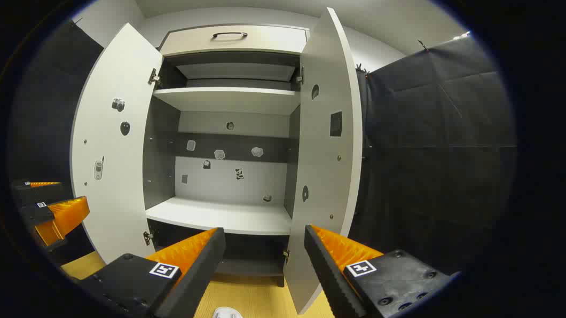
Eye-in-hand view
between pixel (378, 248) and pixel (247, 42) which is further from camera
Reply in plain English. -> Seen from the camera, of pixel (378, 248) and pixel (247, 42) the further one is pixel (378, 248).
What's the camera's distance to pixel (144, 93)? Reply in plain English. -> Pixel (144, 93) sits 342 millimeters from the camera.
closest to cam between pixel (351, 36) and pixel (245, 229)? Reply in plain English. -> Between pixel (351, 36) and pixel (245, 229), the one more in the foreground is pixel (245, 229).
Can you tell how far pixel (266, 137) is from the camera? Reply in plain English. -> The picture puts pixel (266, 137) at a depth of 726 millimeters.
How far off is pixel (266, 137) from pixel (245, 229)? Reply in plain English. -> From pixel (245, 229) to pixel (266, 137) it is 439 millimeters.
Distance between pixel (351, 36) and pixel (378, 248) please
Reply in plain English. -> Measured in 3D, the distance from pixel (351, 36) to pixel (378, 248) is 1990 millimeters.
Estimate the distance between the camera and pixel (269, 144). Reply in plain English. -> The estimated depth of pixel (269, 144) from the camera is 729 millimeters.
